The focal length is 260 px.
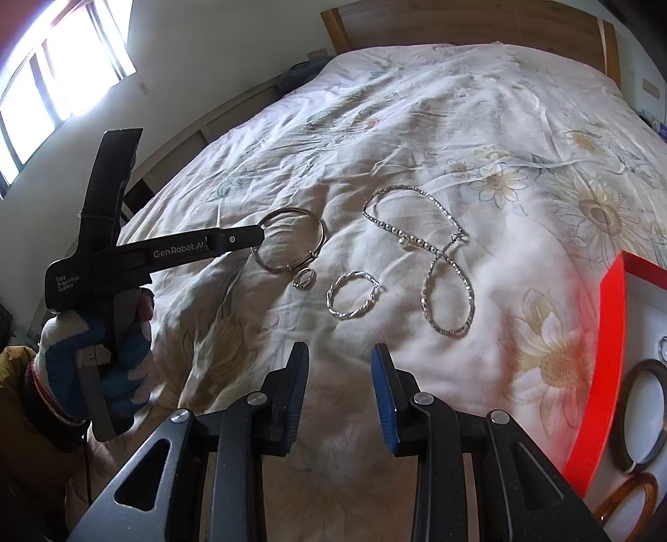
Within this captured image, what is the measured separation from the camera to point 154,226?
39.8 centimetres

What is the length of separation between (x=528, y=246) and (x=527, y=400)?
0.106 metres

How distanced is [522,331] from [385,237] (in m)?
0.125

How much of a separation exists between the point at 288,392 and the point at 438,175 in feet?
0.769

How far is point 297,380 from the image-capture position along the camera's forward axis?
93 mm

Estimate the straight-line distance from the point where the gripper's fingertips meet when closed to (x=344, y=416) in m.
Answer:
0.042

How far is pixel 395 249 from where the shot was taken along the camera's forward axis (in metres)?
0.192

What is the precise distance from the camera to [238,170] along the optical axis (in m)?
0.349

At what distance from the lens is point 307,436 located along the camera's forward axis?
0.441 feet

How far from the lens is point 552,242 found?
0.136m

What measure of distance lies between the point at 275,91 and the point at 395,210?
73.63 inches

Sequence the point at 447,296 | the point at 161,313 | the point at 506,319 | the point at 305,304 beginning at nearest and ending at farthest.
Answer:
the point at 506,319
the point at 447,296
the point at 305,304
the point at 161,313

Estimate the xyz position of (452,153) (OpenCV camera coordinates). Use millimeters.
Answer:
(126, -147, 243)

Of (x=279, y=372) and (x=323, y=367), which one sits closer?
(x=279, y=372)

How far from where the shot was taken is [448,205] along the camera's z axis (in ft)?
0.661

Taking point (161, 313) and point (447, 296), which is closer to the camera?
point (447, 296)

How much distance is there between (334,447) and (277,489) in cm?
4.7

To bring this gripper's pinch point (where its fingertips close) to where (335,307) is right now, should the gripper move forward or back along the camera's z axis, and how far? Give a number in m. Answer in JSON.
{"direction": "forward", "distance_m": 0.051}

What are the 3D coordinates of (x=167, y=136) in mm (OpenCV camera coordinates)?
(-936, -798, 986)

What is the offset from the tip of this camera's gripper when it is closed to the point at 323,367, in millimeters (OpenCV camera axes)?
(-12, 16, 28)

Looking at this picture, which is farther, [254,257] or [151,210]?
[151,210]

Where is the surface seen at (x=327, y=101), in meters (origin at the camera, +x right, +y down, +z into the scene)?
(-0.033, -0.476, 0.548)

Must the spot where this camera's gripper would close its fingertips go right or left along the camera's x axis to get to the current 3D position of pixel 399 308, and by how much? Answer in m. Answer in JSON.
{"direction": "right", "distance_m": 0.038}

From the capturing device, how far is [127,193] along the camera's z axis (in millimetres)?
922

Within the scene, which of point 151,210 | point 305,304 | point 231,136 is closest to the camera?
point 305,304

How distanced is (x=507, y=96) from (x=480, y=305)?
0.509 meters

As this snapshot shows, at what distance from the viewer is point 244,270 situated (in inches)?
8.72
